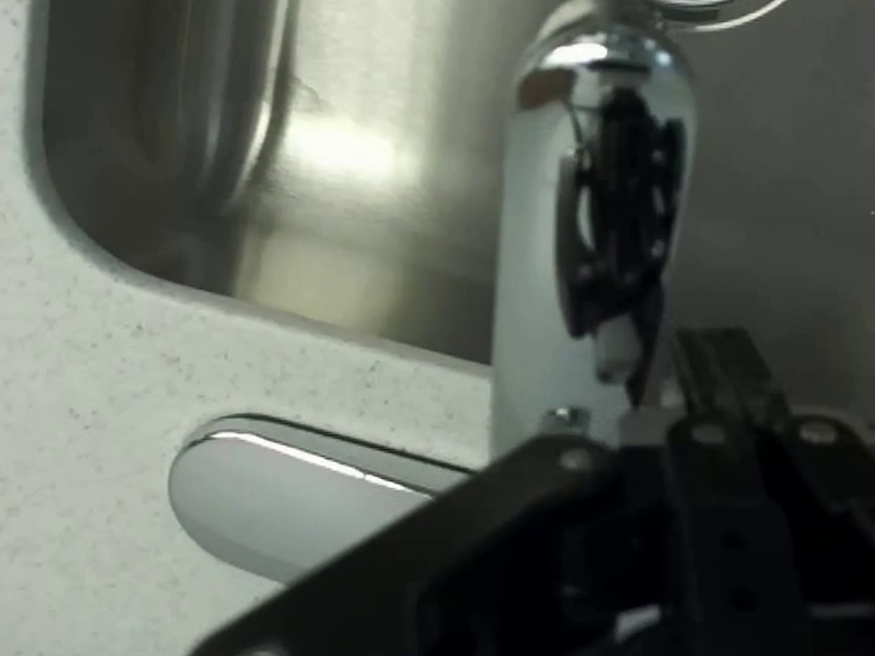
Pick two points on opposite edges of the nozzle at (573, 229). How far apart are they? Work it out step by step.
Actual size ≈ 2.6 cm
Opposite edges: (500, 222), (676, 240)
Size in pixels = sqrt((676 - 500)^2 + (240 - 222)^2) = 177 px
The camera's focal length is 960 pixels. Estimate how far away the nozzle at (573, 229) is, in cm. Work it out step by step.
Depth = focal length * actual size / size in pixels = 960 * 2.6 / 177 = 14.1 cm
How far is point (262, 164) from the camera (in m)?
0.43
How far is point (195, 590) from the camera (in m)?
0.35
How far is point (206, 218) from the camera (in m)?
0.40
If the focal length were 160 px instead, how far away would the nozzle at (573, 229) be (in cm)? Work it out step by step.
Depth = focal length * actual size / size in pixels = 160 * 2.6 / 177 = 2.4 cm
